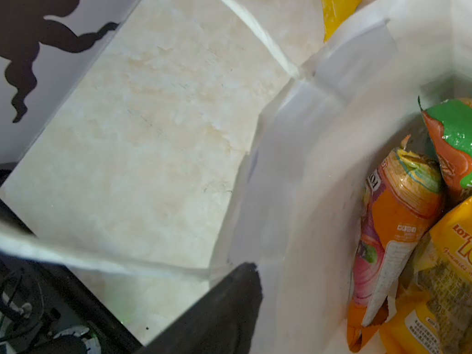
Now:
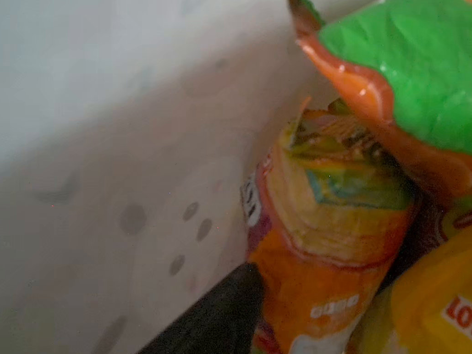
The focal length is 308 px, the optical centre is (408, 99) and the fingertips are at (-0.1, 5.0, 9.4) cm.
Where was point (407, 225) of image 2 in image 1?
[437, 204]
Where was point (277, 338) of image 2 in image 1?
[381, 241]
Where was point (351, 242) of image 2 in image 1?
[416, 199]
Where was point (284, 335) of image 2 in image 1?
[384, 240]
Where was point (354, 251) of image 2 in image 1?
[416, 204]
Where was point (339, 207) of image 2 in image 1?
[414, 181]
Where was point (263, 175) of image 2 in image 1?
[382, 169]
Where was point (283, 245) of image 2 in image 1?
[391, 194]
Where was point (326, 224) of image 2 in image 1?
[408, 187]
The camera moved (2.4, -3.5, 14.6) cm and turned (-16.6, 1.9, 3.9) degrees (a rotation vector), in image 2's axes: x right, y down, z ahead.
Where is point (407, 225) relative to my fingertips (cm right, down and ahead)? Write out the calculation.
Same point in image 1: (437, 204)
Lens distortion: small
Corrected for the turn = (437, 204) rotated by (16.6, -1.9, -3.9) degrees = (429, 109)
Shift in y = 109 - 225 = -116 px
Pixels from centre = 109 - 99 = 10 px
Depth = (focal length * move down - pixels from centre * move ahead) / shift = (308 * (-3.5) - 10 * 14.6) / (-116) = (-1078 - 146) / (-116) = -1224 / (-116) = 10.6 cm
Right of the camera ≈ 0.0 cm
Down from the camera ≈ 4.1 cm
Offset = (right, down, depth) - fingertips = (0.0, 4.1, 10.6) - (-0.1, 5.0, 9.4) = (0.1, -0.9, 1.2) cm
Between the fingers? maybe
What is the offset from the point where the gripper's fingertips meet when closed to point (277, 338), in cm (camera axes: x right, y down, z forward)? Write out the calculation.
Same point in image 1: (381, 241)
Lens distortion: small
Corrected for the turn = (381, 241) rotated by (16.6, -1.9, -3.9) degrees = (379, 145)
Shift in y = 145 - 338 = -193 px
Pixels from centre = 145 - 99 = 46 px
Depth = (focal length * move down - pixels from centre * move ahead) / shift = (308 * (-3.5) - 46 * 14.6) / (-193) = (-1078 - 671.6) / (-193) = -1749.6 / (-193) = 9.1 cm
Right of the camera ≈ -3.8 cm
Down from the camera ≈ 6.6 cm
Offset = (right, down, depth) - fingertips = (-3.8, 6.6, 9.1) - (-0.1, 5.0, 9.4) = (-3.7, 1.6, -0.3) cm
Between the fingers? maybe
